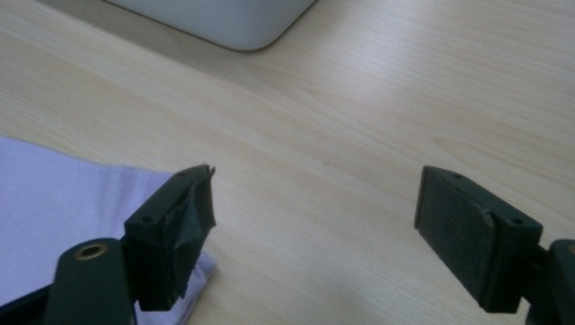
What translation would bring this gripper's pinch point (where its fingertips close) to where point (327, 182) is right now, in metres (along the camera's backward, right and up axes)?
(-0.064, 0.015, -0.005)

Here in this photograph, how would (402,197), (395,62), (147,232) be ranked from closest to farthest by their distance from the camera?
(147,232) < (402,197) < (395,62)

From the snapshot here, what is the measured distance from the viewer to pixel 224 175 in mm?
174

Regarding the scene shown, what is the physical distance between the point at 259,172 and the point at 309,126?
0.160 feet

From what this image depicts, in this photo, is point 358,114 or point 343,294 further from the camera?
point 358,114

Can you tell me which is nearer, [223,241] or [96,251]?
[96,251]

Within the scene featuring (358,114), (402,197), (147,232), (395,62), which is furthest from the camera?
(395,62)

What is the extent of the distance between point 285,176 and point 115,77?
0.474ft

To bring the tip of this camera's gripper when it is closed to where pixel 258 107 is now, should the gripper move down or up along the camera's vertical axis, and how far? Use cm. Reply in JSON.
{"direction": "up", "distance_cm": 4.4}

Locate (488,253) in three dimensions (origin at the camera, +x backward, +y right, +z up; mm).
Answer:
(-69, 48, -22)

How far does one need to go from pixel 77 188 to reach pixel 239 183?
89 mm

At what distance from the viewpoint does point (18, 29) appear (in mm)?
232

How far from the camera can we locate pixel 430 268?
0.503ft

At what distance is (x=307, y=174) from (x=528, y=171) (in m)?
0.15

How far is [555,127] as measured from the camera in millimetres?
214

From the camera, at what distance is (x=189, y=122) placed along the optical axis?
19.3cm

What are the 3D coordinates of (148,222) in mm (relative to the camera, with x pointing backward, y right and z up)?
(-64, -30, -13)

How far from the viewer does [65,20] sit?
0.792ft

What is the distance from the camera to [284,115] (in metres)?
0.20

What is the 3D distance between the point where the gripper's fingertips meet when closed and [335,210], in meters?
0.06

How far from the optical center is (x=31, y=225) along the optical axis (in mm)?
150

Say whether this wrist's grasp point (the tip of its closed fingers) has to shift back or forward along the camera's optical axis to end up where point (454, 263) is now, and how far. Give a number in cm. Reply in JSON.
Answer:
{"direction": "back", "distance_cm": 3.1}

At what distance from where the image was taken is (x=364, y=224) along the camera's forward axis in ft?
0.54

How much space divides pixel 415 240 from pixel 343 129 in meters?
0.08

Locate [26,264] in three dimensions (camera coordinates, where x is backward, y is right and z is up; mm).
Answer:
(-140, -125, -49)

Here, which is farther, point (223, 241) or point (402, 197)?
point (402, 197)

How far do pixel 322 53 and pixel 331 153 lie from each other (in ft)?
0.32
